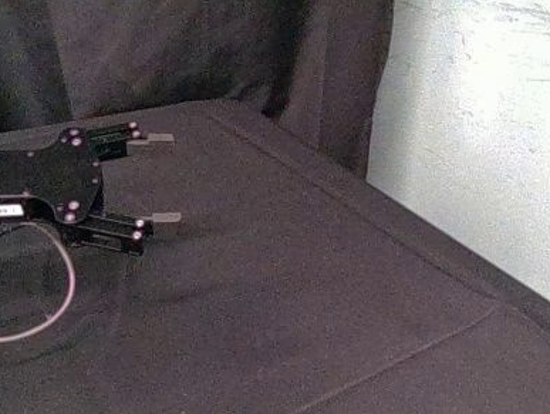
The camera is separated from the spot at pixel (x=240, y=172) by 66.5cm.
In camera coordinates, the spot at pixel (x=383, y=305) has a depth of 44.7cm.
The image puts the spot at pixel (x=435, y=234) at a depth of 54.2cm.
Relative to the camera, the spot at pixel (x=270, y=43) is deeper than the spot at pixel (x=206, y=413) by 50.2cm.
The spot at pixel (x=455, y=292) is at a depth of 46.1cm.
